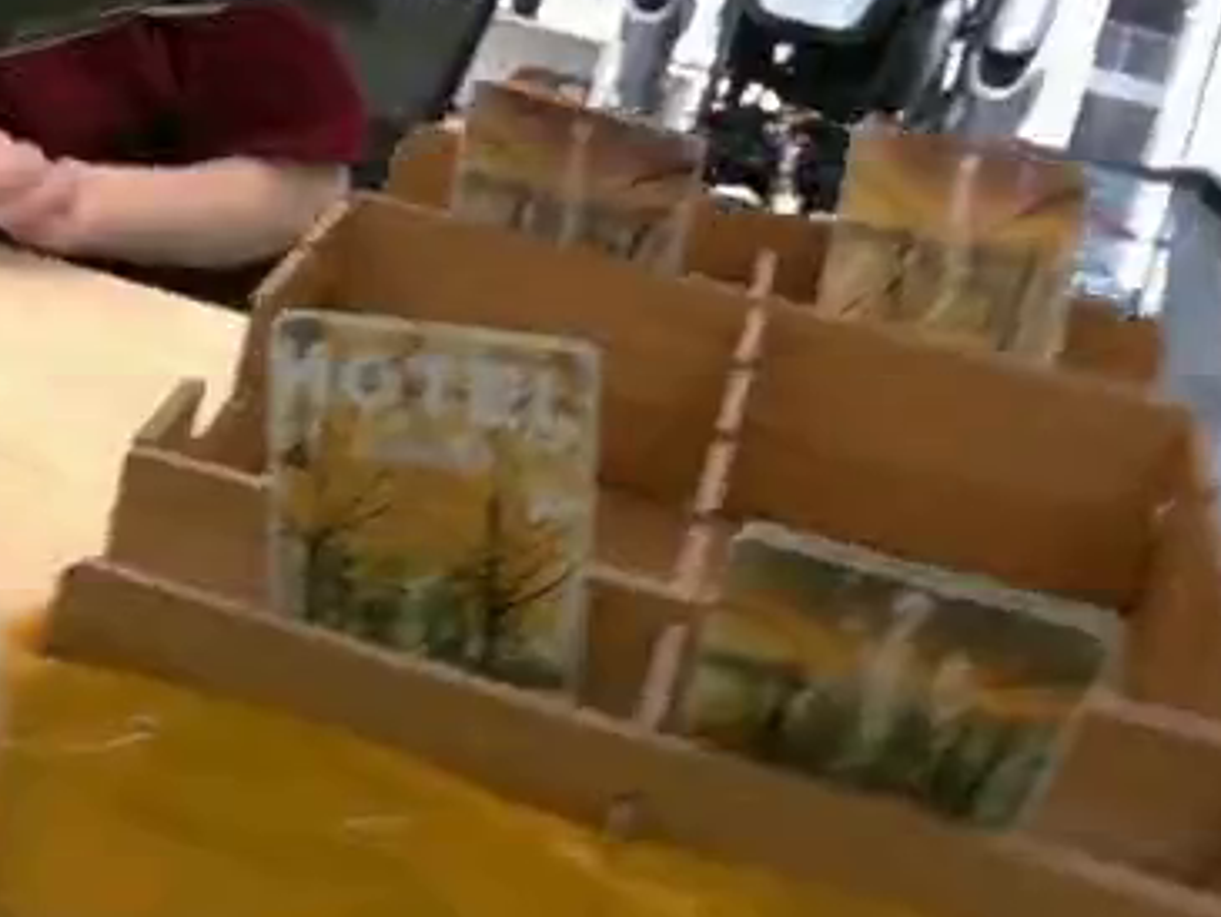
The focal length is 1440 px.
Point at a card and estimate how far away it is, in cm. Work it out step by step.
Position in the image: (433, 416)
Edges: (274, 481), (593, 517)
Size in pixels = √((593 − 274)² + (517 − 481)²) = 321 px
Physical size ≈ 5.3 cm
Depth = focal length × physical size ÷ size in pixels = 1440 × 5.3 ÷ 321 = 23.8 cm
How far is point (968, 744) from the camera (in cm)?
20.7
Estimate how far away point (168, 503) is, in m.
0.247
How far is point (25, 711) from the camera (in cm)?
22.2
